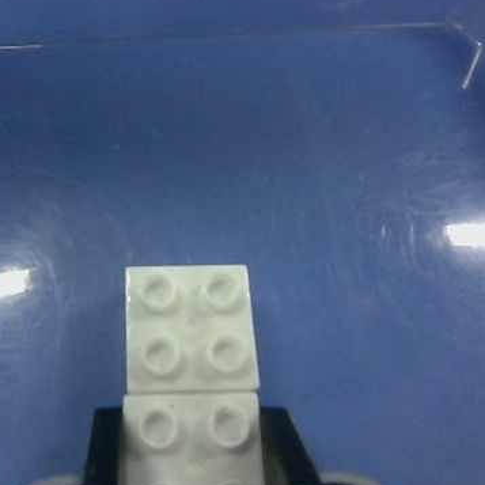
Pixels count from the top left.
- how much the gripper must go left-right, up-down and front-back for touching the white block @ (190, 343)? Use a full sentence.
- In the end effector's own frame, reaching the white block @ (190, 343) takes a move of 0.001 metres to the left, 0.029 metres up and 0.002 metres back.
